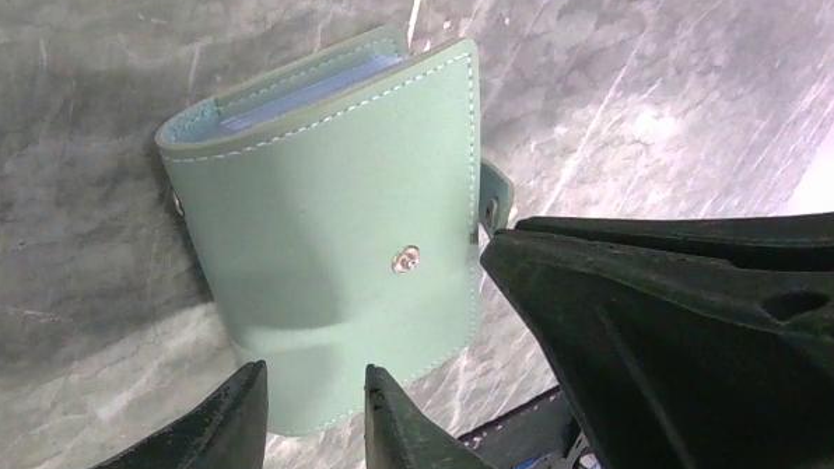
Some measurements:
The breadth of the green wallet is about 8 cm.
